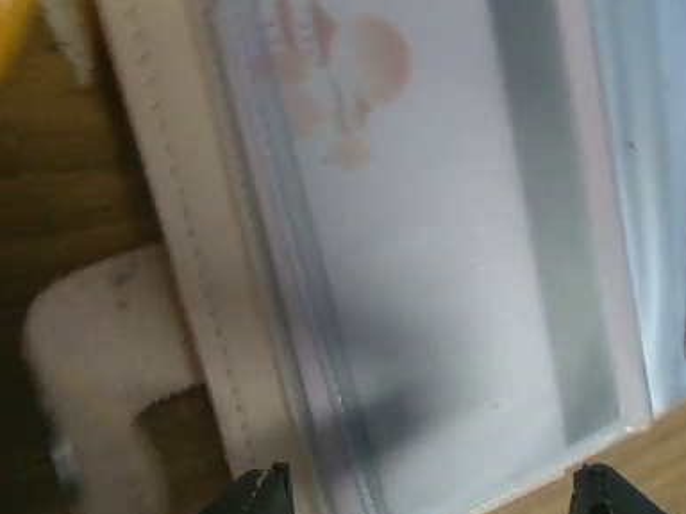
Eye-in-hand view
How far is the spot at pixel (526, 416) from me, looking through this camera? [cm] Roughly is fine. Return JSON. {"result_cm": 12}
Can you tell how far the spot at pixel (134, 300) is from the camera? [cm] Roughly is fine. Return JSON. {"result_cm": 10}
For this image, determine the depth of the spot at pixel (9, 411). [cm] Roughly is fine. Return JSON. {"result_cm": 10}
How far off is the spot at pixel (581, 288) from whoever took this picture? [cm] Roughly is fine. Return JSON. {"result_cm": 12}
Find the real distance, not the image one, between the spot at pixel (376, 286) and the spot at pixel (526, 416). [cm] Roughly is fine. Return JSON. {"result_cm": 4}
